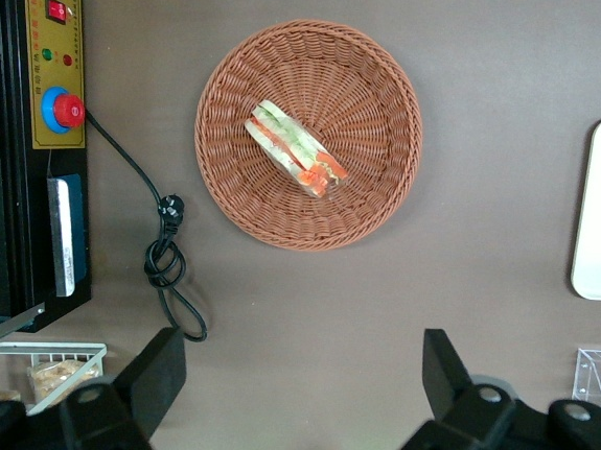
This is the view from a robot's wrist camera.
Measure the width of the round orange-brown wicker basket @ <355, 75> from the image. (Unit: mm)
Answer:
about 291 mm
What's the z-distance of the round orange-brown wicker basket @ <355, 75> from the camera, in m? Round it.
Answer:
about 0.55 m
